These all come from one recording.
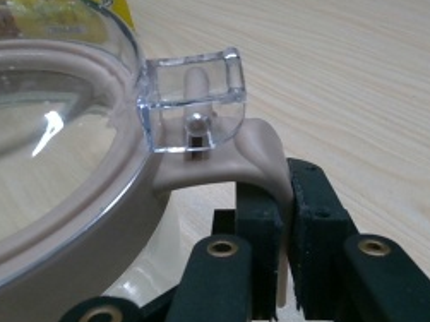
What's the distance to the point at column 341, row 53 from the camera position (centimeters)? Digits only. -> 29.5
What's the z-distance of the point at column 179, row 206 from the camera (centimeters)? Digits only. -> 18.2
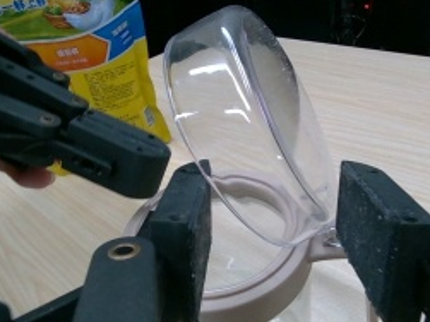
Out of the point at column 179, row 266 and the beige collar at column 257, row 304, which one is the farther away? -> beige collar at column 257, row 304
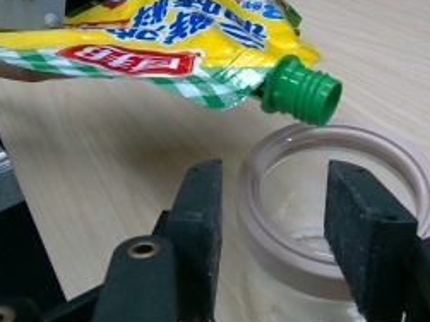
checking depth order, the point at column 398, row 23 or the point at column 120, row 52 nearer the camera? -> point at column 120, row 52
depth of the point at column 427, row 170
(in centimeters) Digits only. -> 13.8
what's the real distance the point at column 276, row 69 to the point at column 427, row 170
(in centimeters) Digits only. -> 7.6
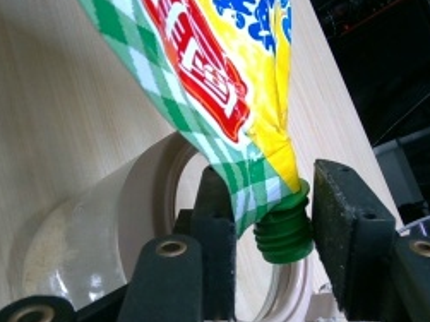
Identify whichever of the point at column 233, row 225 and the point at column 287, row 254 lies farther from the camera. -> point at column 287, row 254
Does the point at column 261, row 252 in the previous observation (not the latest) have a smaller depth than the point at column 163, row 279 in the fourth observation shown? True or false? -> false
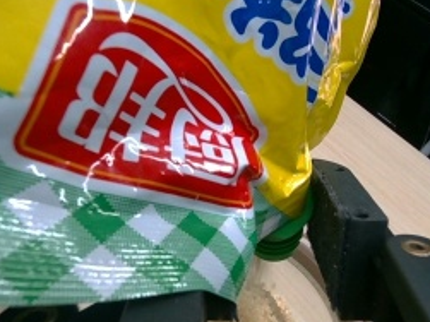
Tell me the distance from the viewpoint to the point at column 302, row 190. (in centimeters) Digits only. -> 9.0
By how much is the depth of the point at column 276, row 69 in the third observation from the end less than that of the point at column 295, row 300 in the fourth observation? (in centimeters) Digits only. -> 2.0
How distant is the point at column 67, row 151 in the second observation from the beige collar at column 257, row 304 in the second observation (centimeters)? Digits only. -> 9.0
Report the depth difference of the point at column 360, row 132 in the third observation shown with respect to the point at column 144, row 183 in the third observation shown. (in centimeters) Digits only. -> -12.3
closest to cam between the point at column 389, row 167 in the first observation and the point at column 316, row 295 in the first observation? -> point at column 316, row 295 in the first observation
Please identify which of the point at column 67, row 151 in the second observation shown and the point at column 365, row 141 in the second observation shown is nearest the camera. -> point at column 67, row 151 in the second observation shown
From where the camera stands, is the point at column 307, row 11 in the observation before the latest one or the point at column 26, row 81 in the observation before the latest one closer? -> point at column 26, row 81 in the observation before the latest one
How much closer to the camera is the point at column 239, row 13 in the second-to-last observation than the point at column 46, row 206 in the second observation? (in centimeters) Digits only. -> 26.9
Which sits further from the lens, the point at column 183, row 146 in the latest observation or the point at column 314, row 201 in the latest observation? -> point at column 314, row 201 in the latest observation
